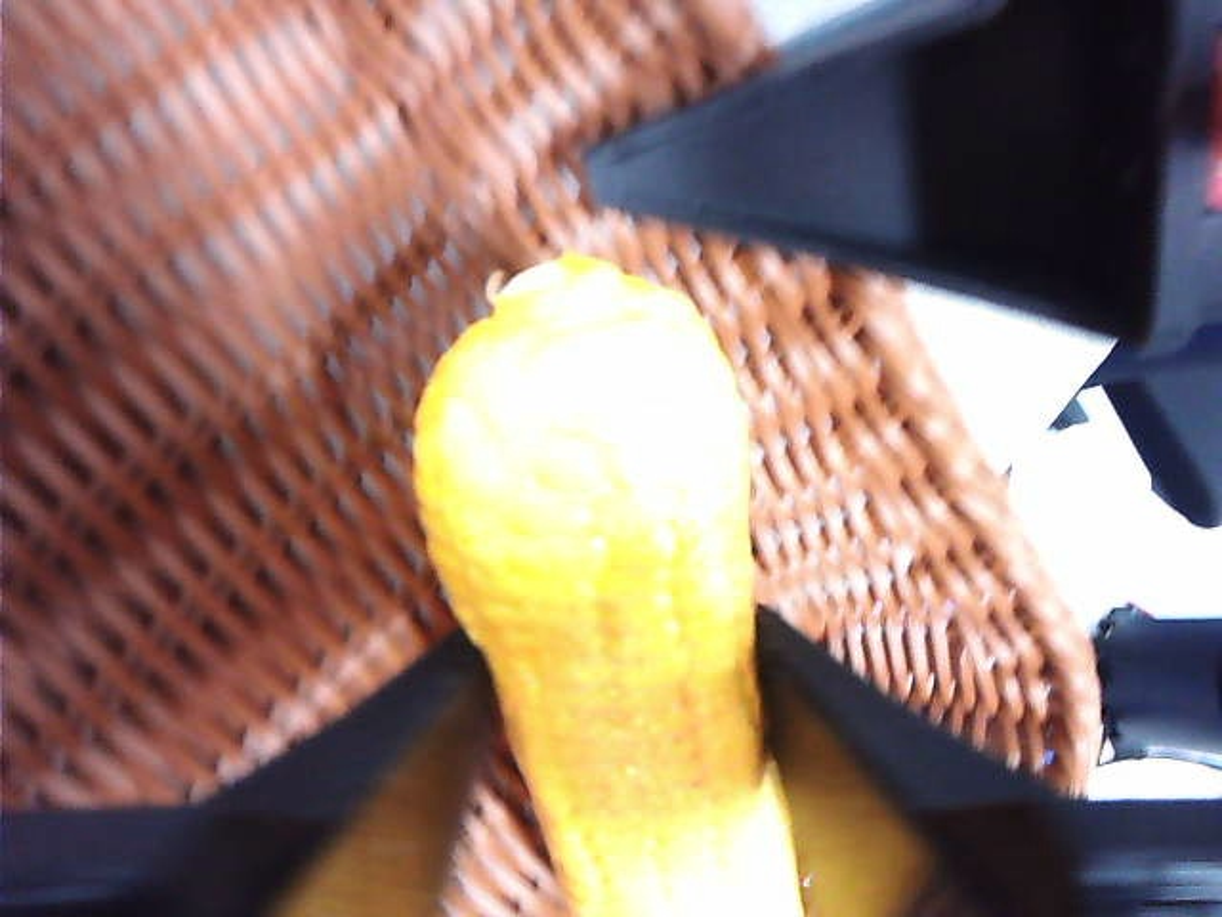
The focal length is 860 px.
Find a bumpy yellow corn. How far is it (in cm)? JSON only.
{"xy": [583, 476], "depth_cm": 12.5}
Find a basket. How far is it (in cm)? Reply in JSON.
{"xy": [270, 199], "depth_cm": 15.8}
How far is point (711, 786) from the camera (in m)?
0.146
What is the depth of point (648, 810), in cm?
14.7
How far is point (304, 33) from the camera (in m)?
0.159
